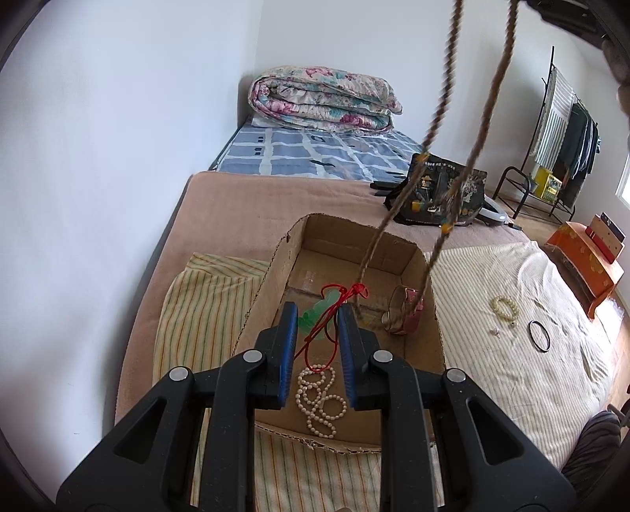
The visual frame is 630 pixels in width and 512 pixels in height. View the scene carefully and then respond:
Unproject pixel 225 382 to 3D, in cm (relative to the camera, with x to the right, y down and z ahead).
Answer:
(-2.7, 4.0, 6.1)

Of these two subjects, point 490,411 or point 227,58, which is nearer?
point 490,411

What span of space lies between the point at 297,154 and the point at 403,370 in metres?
0.768

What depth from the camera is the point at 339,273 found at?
0.324 metres

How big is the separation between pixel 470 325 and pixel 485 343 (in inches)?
1.51

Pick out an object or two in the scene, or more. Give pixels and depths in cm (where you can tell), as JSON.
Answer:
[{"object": "green pendant", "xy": [311, 315]}, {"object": "pearl strand", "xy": [320, 400]}, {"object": "pale bead bracelet", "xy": [505, 306]}, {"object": "pink band", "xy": [406, 311]}, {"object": "red cord", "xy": [330, 308]}, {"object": "cardboard box", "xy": [276, 256], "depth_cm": 25.0}]

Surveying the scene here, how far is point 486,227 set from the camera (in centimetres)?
55.0

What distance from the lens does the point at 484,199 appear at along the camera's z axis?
47.3 centimetres

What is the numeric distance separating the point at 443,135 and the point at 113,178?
2.063 m

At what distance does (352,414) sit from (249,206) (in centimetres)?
37.5

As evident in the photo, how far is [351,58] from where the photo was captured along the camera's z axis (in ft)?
3.915

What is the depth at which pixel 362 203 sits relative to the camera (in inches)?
20.25

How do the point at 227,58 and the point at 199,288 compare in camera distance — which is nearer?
the point at 199,288

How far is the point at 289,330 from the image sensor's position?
0.305 feet

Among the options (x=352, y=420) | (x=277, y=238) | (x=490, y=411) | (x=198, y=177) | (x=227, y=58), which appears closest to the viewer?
(x=490, y=411)

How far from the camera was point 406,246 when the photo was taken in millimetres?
316

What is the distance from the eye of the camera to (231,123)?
32.90 inches

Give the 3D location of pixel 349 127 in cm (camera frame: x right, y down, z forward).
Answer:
(16.6, -59.1, 107.8)
